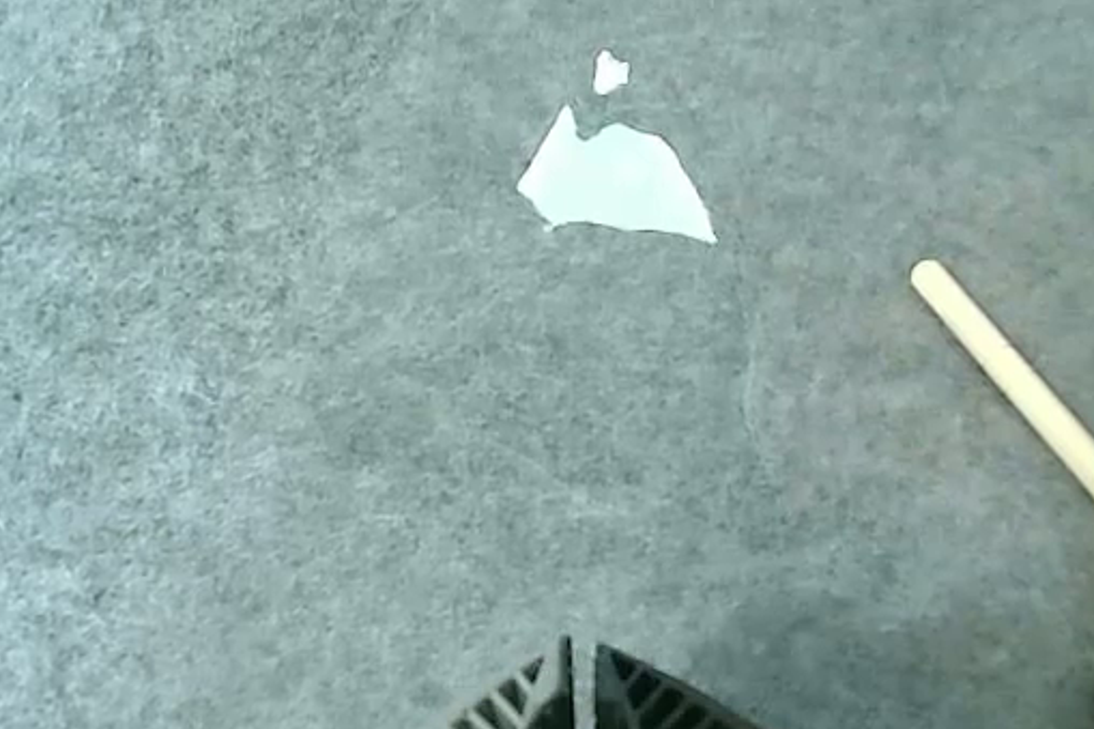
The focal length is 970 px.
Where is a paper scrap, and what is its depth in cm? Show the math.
Position in the image: (622, 179)
Opposite edges: (529, 163), (689, 179)
Size in pixels = √((689 - 529)² + (179 - 163)²) = 161 px
Actual size ≈ 3.2 cm
Depth = focal length · actual size / size in pixels = 970 · 3.2 / 161 = 19.3 cm
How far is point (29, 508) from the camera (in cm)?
19.6
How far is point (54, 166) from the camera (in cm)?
21.6
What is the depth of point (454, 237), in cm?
18.9
